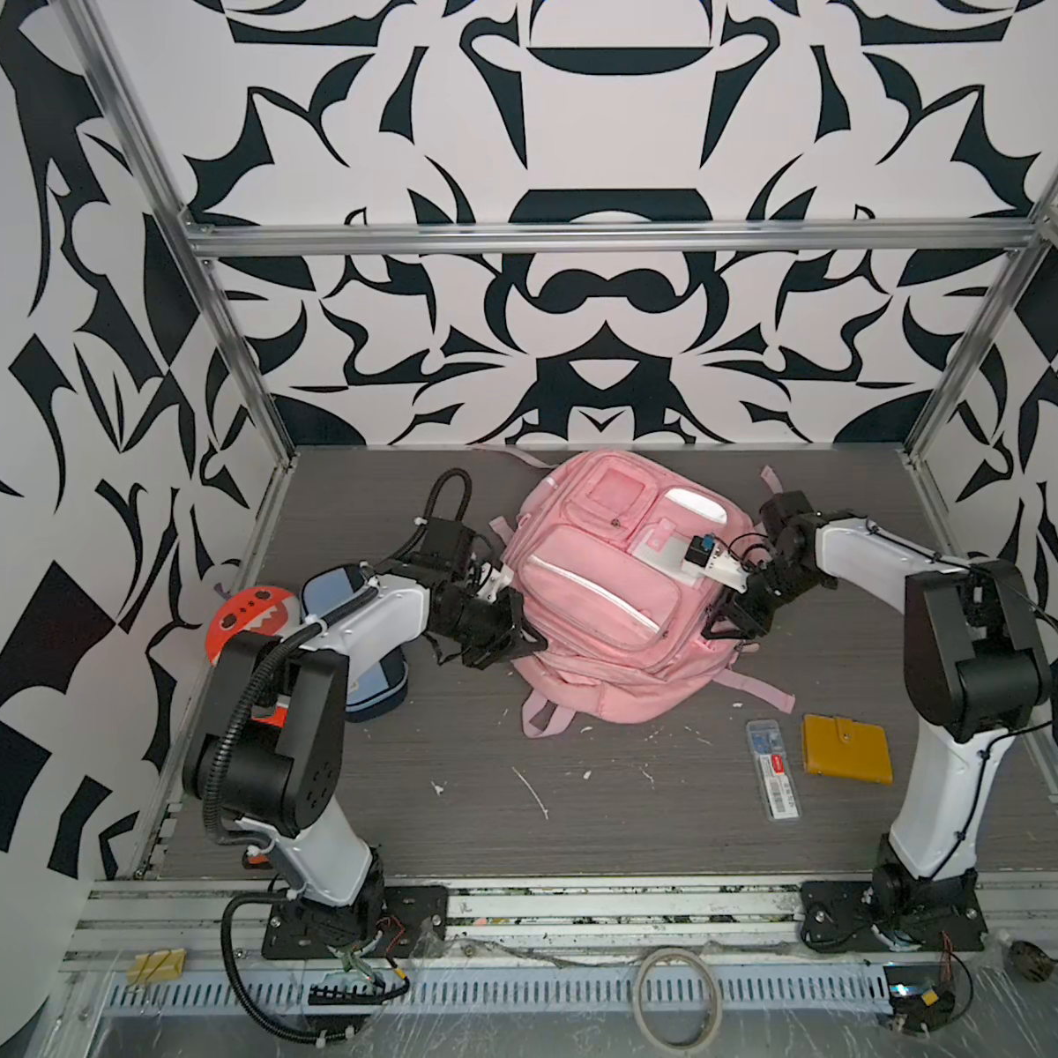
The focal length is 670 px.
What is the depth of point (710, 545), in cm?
89.7
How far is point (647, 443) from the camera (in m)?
1.29
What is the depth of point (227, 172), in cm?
90.0
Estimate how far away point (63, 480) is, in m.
0.75
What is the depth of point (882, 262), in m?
1.01
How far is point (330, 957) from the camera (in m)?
0.73
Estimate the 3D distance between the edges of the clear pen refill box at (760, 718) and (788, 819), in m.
0.12
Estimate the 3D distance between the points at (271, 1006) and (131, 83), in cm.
108.3
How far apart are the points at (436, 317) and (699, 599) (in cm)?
61.2
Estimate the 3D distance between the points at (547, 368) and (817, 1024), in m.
0.96
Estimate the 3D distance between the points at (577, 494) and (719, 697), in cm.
37.7
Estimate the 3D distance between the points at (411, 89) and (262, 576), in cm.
73.9
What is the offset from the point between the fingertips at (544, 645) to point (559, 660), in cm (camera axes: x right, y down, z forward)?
2.1, 1.5, -2.4
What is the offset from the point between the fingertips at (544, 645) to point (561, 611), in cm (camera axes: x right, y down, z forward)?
2.2, -4.5, 0.7
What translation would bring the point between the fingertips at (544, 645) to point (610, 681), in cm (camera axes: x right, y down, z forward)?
8.8, 4.5, -1.6
